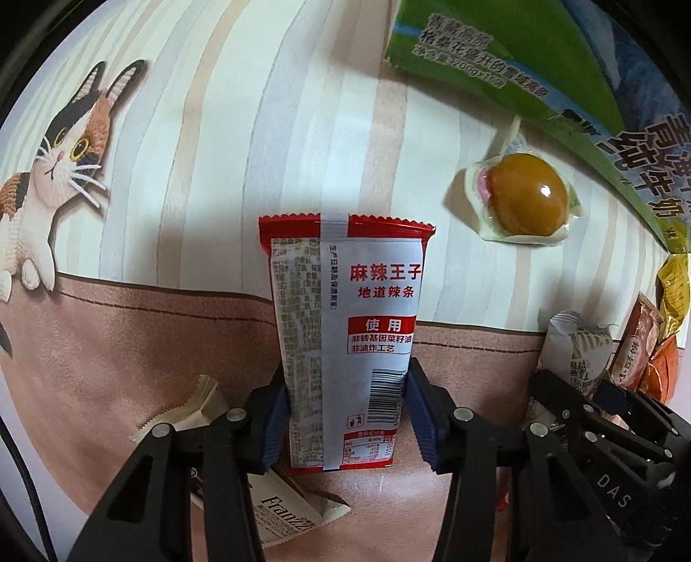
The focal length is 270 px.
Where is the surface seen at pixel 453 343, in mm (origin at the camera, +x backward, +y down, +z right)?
(-126, 29, 57)

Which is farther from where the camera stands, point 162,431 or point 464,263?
point 464,263

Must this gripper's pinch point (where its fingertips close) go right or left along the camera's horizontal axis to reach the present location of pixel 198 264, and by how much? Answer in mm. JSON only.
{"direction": "left", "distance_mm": 67}

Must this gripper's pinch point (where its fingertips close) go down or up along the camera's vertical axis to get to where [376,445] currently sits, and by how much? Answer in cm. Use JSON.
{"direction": "down", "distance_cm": 3.4}

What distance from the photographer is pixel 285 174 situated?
0.11 metres

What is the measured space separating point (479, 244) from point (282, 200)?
0.10 m

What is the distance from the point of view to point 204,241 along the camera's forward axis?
10.9 centimetres

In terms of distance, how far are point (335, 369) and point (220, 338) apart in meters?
0.06

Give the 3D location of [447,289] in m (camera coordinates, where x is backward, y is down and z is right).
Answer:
(-0.122, 0.001, 0.051)

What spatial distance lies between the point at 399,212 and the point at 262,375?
3.89 inches

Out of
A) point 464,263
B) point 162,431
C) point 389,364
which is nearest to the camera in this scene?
point 162,431

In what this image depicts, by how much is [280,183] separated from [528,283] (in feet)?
0.47

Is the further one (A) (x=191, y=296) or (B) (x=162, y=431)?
(A) (x=191, y=296)

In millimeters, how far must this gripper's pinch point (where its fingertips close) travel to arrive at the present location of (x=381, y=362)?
45

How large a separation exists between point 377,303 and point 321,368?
2.9 centimetres

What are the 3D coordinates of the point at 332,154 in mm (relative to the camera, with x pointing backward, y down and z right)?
(-111, -61, -5)

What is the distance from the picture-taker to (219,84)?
10.0 centimetres

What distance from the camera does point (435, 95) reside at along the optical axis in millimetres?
111

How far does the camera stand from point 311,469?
0.332ft

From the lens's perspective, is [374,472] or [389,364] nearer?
[389,364]

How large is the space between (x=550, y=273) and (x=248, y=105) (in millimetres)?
197

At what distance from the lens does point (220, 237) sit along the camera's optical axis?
0.11 metres

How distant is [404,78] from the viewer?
0.11m

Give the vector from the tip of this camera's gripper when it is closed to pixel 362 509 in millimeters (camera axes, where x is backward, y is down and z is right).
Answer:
(-1, 115, 14)

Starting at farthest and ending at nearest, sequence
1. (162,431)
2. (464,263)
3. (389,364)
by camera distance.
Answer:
(464,263), (389,364), (162,431)

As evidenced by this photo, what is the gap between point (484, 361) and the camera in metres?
0.13

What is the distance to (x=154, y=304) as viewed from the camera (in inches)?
4.30
